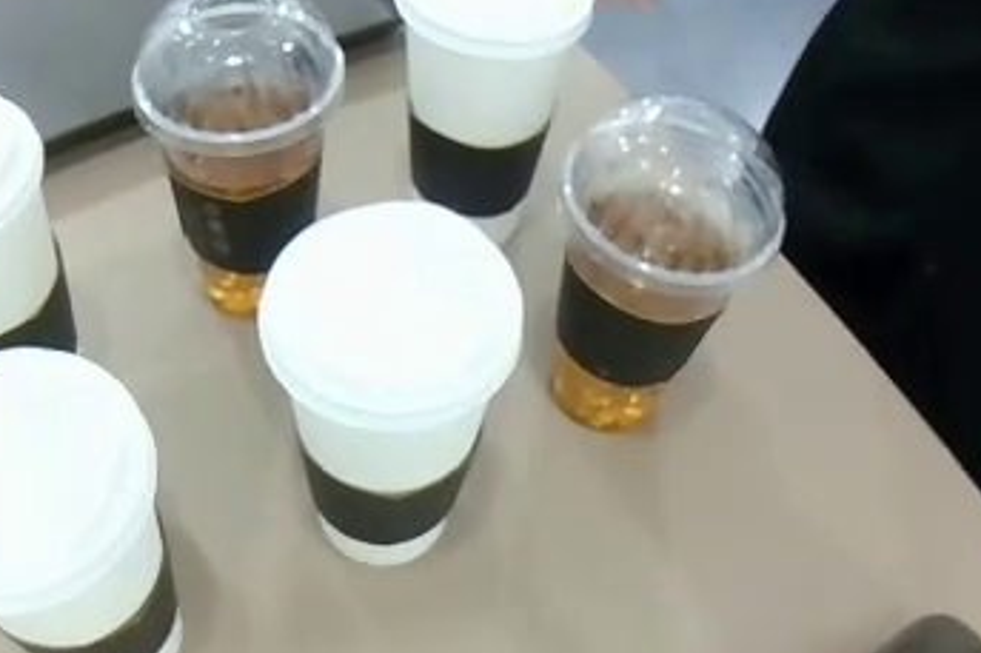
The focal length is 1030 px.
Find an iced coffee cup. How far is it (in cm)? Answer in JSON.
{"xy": [671, 195], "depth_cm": 36.9}
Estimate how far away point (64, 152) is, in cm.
57.0
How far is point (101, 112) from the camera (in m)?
0.60
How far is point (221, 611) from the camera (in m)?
0.46
